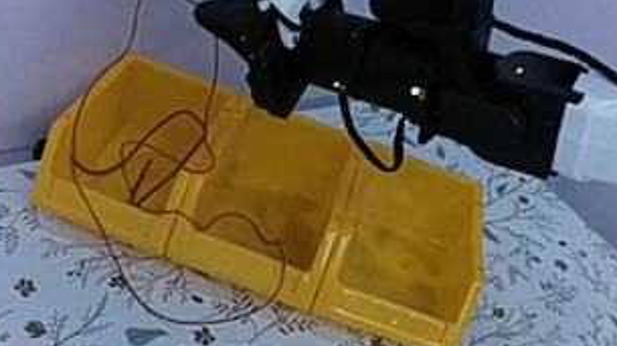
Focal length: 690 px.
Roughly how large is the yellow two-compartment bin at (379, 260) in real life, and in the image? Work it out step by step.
True span ≈ 36.5 cm
Opposite edges: (54, 121), (482, 282)
Span in pixels = √((482 − 54)² + (282 − 121)²) = 457 px
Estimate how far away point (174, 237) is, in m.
0.515
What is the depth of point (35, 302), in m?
0.468
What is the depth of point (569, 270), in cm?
71.4
